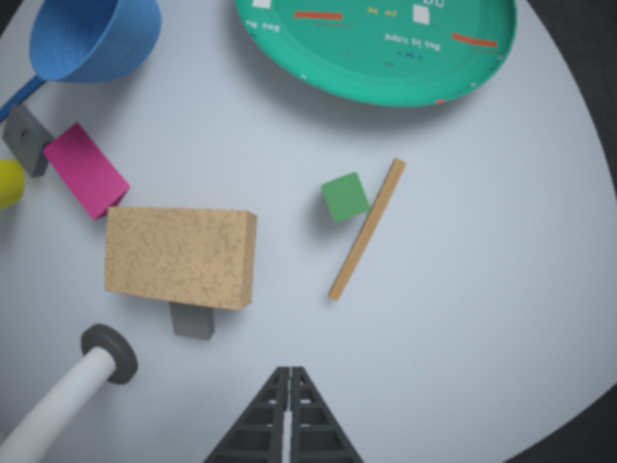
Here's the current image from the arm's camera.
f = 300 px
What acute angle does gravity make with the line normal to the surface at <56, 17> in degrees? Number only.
87
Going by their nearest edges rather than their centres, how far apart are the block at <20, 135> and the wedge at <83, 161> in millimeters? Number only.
15
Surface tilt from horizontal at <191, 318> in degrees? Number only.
0
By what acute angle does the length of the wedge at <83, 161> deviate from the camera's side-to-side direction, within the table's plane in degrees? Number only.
47
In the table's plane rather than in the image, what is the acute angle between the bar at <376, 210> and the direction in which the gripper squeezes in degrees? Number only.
65
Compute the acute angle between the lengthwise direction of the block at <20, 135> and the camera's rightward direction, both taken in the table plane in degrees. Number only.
41
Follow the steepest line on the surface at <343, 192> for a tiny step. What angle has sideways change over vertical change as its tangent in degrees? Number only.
90
